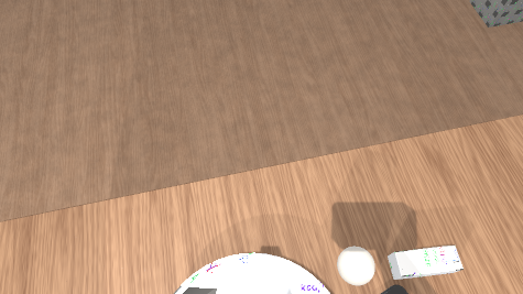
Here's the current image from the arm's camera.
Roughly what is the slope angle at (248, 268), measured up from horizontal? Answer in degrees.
38

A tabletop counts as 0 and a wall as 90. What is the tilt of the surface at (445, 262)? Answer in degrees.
0

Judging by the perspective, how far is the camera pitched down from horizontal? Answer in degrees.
63

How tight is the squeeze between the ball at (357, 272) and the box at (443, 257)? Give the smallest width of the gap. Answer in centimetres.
2

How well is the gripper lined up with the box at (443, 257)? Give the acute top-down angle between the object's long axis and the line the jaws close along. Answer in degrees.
7

